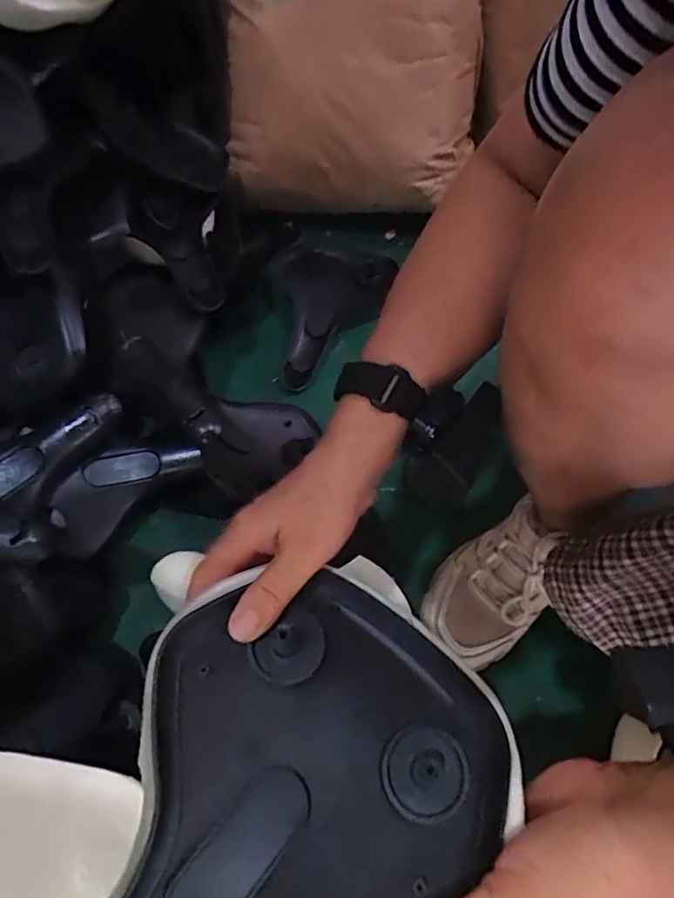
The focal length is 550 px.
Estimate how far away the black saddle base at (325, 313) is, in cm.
73.4
